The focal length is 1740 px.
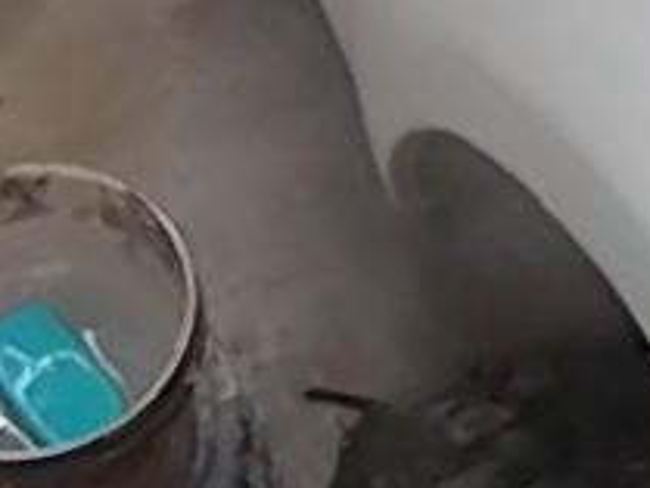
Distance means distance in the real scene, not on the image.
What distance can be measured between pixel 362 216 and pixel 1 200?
0.866 meters

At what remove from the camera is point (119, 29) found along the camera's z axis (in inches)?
82.84

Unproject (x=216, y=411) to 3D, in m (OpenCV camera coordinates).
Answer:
(-0.076, 0.118, 1.226)

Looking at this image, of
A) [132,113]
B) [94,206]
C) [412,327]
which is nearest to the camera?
[94,206]

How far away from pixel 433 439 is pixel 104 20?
121.6cm

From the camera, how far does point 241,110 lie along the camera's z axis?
2.041 metres

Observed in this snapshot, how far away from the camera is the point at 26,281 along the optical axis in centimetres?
117.6

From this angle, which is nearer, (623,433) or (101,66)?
(623,433)

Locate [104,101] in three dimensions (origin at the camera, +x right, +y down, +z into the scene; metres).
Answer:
(-0.262, -0.170, 2.059)

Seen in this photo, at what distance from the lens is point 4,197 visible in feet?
3.678

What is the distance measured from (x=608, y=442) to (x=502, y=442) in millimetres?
64

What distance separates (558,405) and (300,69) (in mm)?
1121

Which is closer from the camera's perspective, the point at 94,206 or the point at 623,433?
the point at 623,433

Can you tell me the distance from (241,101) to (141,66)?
0.136 metres

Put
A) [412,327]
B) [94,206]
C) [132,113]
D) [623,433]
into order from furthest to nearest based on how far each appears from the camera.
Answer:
[132,113]
[412,327]
[94,206]
[623,433]

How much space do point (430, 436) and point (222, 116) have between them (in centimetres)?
109.1

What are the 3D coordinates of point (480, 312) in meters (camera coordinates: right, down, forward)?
(0.162, 0.071, 1.827)

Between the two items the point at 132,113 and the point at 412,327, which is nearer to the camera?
the point at 412,327

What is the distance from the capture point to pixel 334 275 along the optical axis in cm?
191.8

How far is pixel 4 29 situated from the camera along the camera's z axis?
6.897 ft

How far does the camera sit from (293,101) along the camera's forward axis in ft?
6.659

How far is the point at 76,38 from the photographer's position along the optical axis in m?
2.102

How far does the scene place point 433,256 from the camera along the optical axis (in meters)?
1.857
